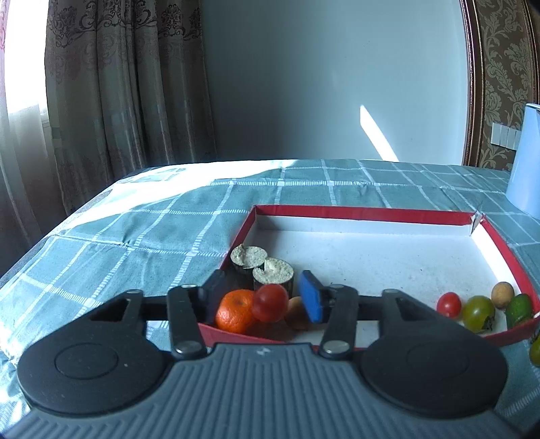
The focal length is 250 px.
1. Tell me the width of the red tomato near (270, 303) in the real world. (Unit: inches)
The red tomato near (270, 303): about 1.0 in.
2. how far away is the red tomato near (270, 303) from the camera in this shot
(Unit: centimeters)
Roughly 16.6 cm from the viewpoint.
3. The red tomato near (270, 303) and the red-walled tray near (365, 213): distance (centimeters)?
~18.5 cm
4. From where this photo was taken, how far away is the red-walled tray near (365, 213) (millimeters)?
About 292 mm.
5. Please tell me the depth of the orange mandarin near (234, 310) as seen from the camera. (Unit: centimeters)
About 17.0 cm.
